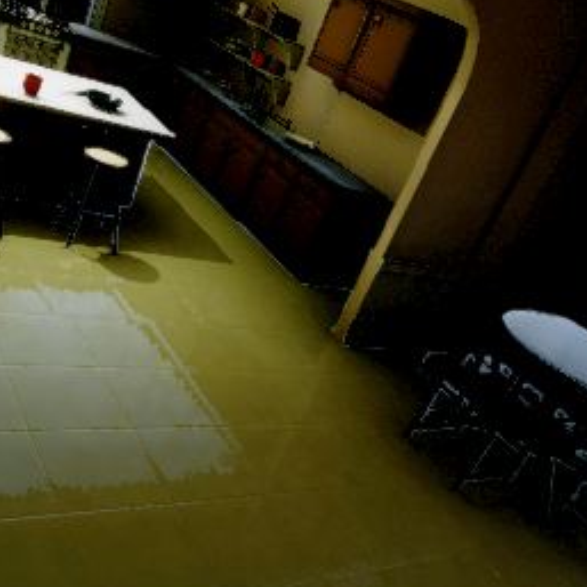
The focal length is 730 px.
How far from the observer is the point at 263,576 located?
2.89 metres

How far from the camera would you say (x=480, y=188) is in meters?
5.20

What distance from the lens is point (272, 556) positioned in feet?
9.90

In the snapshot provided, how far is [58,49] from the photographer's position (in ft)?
24.2

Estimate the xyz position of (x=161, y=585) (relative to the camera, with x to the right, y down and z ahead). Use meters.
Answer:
(-0.50, 1.09, 2.63)

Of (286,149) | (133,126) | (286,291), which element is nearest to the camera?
(133,126)

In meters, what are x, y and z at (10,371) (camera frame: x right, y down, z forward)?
(-1.38, 0.38, 3.43)

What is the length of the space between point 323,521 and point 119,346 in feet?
4.96

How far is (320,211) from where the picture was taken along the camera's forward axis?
5.93 metres

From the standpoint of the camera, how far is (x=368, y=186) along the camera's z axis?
6.20m

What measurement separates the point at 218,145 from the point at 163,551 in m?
5.07

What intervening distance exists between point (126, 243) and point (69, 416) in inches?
90.4

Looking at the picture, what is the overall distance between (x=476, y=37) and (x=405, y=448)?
247cm

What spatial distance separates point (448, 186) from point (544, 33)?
1074 millimetres

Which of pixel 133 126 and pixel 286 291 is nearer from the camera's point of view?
pixel 133 126

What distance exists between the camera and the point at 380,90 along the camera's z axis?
5831 millimetres

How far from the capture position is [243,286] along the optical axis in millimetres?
5518

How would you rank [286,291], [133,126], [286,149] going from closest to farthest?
1. [133,126]
2. [286,291]
3. [286,149]

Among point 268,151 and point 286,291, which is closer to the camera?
point 286,291

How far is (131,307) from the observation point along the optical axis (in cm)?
451

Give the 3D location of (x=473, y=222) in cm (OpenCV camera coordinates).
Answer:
(127, -49, 536)

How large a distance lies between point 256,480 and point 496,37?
118 inches
